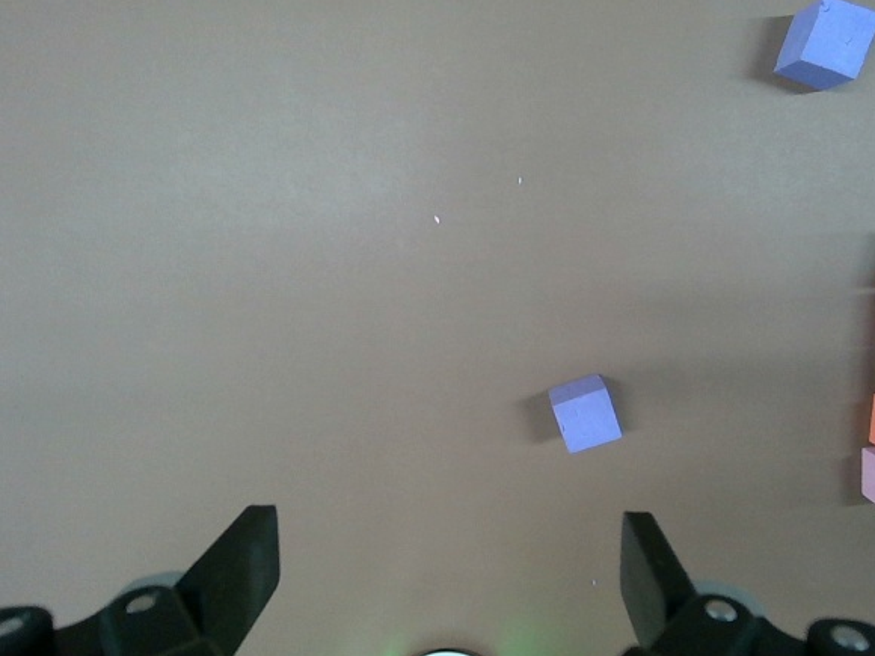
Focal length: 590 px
**To pick up the light blue block at [830, 38], how wide is it across?**
7.8 centimetres

**Camera-to-light blue block at [830, 38] range?**
55.3 centimetres

